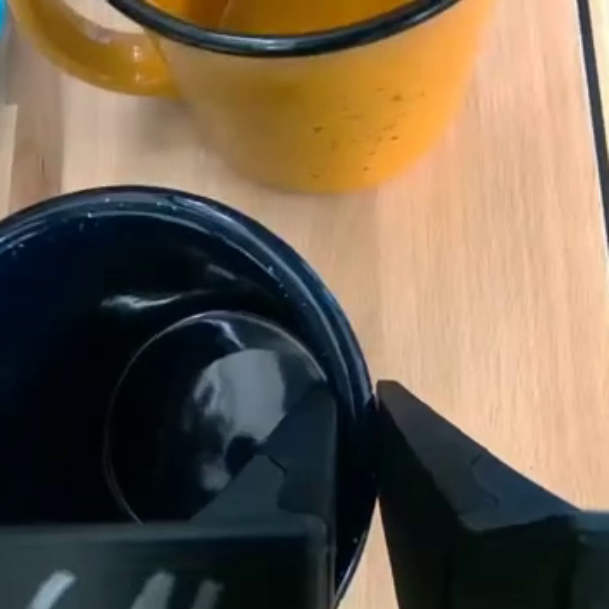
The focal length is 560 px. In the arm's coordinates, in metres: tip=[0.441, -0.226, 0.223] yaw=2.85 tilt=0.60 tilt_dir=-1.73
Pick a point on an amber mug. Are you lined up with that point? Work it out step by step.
Amber mug: pixel (320, 83)
Where the gripper would land, going straight down: (358, 423)
Error right in the image ≈ -0.007 m
Error up in the image ≈ 0.069 m
Image right, in the arm's axes = (cos(yaw), sin(yaw)) = (cos(2.85), sin(2.85)) = (-0.958, 0.287)
Image up, in the arm's axes = (-sin(yaw), cos(yaw)) = (-0.287, -0.958)
Move = error right * image right + error up * image up = -0.007 * (-0.958, 0.287) + 0.069 * (-0.287, -0.958) = (-0.013, -0.068) m
Goal = tip + move = (0.441, -0.226) + (-0.013, -0.068) = (0.428, -0.294) m
Distance to move = sqrt((-0.013)^2 + (-0.068)^2) = 0.069 m
Lined up (within 0.02 m)? 0.069 >= 0.02, so no
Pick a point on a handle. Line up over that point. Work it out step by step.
Handle: pixel (109, 57)
Where the gripper would land, going straight down: (358, 423)
Error right in the image ≈ -0.080 m
Error up in the image ≈ 0.117 m
Image right, in the arm's axes = (cos(yaw), sin(yaw)) = (cos(2.85), sin(2.85)) = (-0.958, 0.287)
Image up, in the arm's axes = (-sin(yaw), cos(yaw)) = (-0.287, -0.958)
Move = error right * image right + error up * image up = -0.080 * (-0.958, 0.287) + 0.117 * (-0.287, -0.958) = (0.043, -0.135) m
Goal = tip + move = (0.441, -0.226) + (0.043, -0.135) = (0.484, -0.361) m
Distance to move = sqrt(0.043^2 + (-0.135)^2) = 0.142 m
Lined up before the move (within 0.02 m)? 0.142 >= 0.02, so no
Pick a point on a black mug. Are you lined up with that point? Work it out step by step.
Black mug: pixel (25, 325)
Where the gripper would land, going straight down: (358, 423)
Error right in the image ≈ -0.076 m
Error up in the image ≈ 0.019 m
Image right, in the arm's axes = (cos(yaw), sin(yaw)) = (cos(2.85), sin(2.85)) = (-0.958, 0.287)
Image up, in the arm's axes = (-sin(yaw), cos(yaw)) = (-0.287, -0.958)
Move = error right * image right + error up * image up = -0.076 * (-0.958, 0.287) + 0.019 * (-0.287, -0.958) = (0.067, -0.040) m
Goal = tip + move = (0.441, -0.226) + (0.067, -0.040) = (0.508, -0.266) m
Distance to move = sqrt(0.067^2 + (-0.040)^2) = 0.078 m
Lined up (within 0.02 m)? 0.078 >= 0.02, so no
